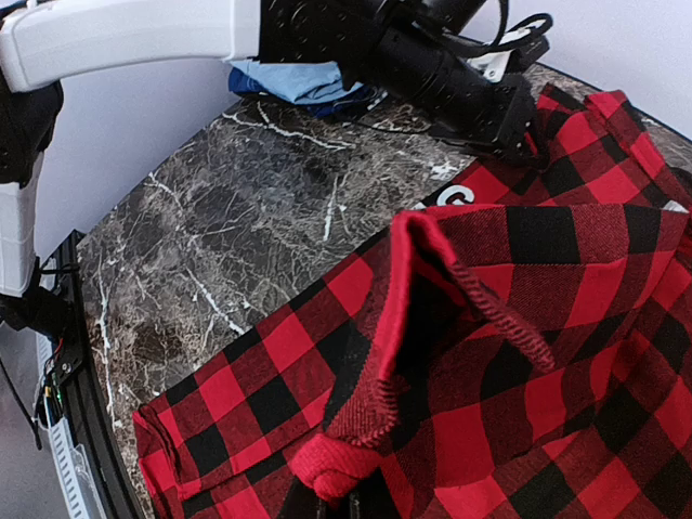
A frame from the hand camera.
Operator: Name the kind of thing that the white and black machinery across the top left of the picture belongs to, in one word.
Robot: robot
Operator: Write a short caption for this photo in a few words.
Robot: Robot grippers handling a red-and-black checked cloth
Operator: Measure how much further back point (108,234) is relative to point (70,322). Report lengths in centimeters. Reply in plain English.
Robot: 9.0 centimetres.
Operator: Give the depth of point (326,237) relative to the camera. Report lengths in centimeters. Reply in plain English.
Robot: Estimated at 36.9 centimetres.
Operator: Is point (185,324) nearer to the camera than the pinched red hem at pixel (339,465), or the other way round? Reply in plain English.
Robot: That would be the pinched red hem at pixel (339,465).
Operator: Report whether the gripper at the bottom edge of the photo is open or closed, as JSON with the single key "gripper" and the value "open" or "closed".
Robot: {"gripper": "closed"}
